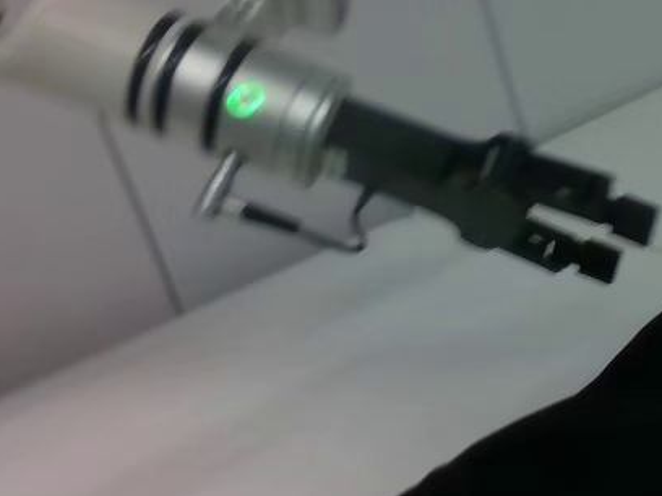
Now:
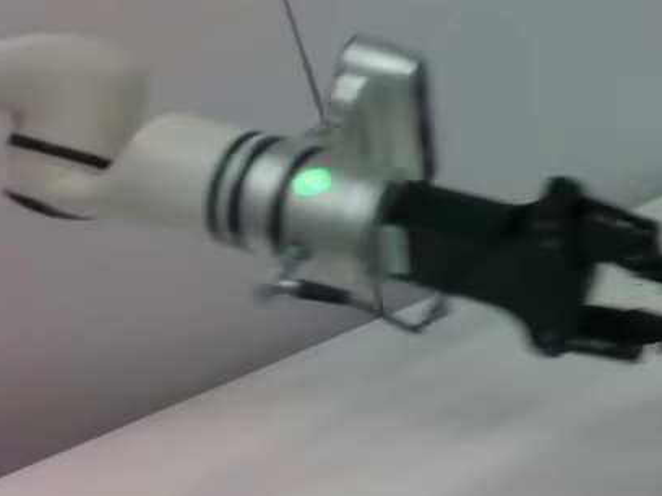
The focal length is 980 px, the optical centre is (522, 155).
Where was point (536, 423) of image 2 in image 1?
[330, 388]
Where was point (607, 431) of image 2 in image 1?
[397, 386]
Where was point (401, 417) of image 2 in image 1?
[196, 399]
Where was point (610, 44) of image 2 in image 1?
[400, 38]
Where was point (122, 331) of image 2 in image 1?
out of view
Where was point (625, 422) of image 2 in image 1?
[414, 376]
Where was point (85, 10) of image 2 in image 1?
out of view
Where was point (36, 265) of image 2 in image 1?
out of view
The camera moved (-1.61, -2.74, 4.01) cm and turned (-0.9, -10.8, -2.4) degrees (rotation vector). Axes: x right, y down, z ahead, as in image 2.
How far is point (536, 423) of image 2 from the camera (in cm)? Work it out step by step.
In image 1: (330, 388)
Lens distortion: small
Without the rotation = (330, 388) rotated by (0.9, 10.8, 2.4) degrees = (508, 363)
Disparity in y = 363 − 423 = -60 px
Pixels from centre = 363 − 155 = 208 px
Depth = (focal length × move down − pixels from centre × move ahead) / disparity = (980 × (-2.74) − 208 × 4.01) / (-60) = (-2685.2 − 834.08) / (-60) = -3519.28 / (-60) = 58.7 cm
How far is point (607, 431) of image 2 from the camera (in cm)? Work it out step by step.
In image 1: (397, 386)
Lens distortion: small
Without the rotation = (397, 386) rotated by (0.9, 10.8, 2.4) degrees = (573, 367)
Disparity in y = 367 − 431 = -64 px
Pixels from centre = 367 − 155 = 212 px
Depth = (focal length × move down − pixels from centre × move ahead) / disparity = (980 × (-2.74) − 212 × 4.01) / (-64) = (-2685.2 − 850.12) / (-64) = -3535.32 / (-64) = 55.2 cm
